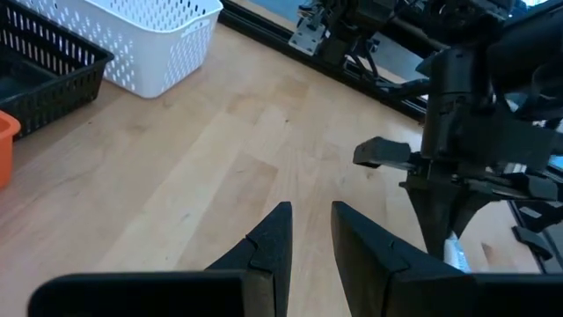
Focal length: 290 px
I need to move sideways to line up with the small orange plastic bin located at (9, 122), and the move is 0.182 meters to the left.
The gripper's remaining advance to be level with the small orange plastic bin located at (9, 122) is 0.077 meters.
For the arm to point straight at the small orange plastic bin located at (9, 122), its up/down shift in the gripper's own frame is 0.018 meters up.
